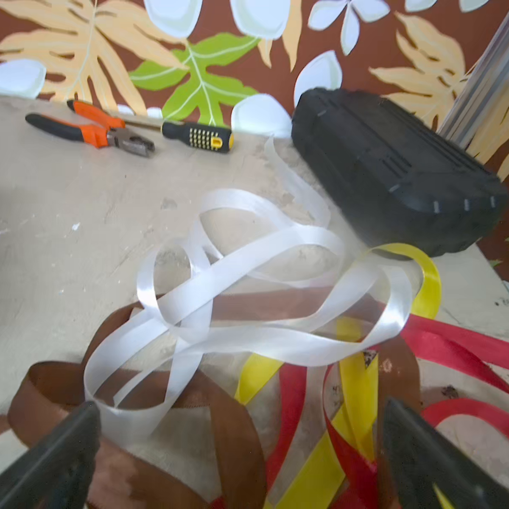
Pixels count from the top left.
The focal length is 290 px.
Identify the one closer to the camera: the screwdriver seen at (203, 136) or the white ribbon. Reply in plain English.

The nearer one is the white ribbon.

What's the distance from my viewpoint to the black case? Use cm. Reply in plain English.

Close to 24.2cm.

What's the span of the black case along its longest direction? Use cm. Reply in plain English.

Roughly 24.5cm.

